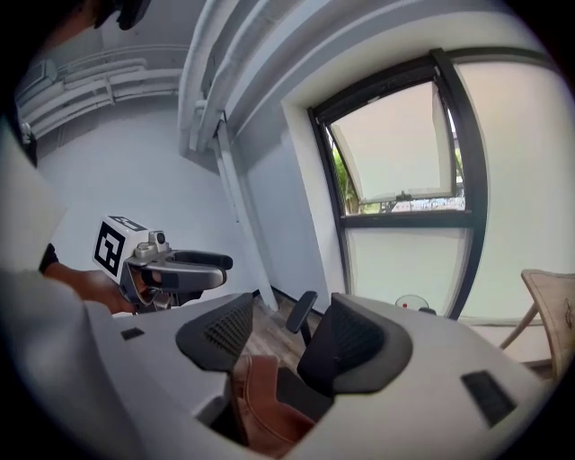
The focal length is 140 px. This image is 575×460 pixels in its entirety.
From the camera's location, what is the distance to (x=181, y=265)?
5.71 inches

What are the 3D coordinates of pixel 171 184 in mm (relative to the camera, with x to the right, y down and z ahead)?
(-1289, -469, 1141)

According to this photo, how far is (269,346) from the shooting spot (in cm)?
102.2

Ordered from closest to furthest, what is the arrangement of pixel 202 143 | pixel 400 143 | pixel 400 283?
1. pixel 400 143
2. pixel 400 283
3. pixel 202 143

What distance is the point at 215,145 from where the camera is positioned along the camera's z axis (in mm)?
1131

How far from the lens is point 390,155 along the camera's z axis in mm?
801

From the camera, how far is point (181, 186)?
1220 millimetres

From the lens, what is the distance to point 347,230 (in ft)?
3.57

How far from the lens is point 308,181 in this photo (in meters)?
0.84

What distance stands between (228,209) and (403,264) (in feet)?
6.04

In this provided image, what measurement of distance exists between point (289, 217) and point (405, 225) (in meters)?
0.81

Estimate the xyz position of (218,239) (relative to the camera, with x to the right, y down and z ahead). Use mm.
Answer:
(-864, 131, 1500)

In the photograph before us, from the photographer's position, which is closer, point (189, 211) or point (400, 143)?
point (400, 143)

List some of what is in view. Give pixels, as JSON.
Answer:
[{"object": "brown garment", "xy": [260, 408]}, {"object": "armrest", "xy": [302, 313]}]

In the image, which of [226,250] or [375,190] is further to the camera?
[226,250]

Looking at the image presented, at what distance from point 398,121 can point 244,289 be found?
7.587ft

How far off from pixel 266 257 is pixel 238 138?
4.521ft

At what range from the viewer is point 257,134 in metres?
0.98
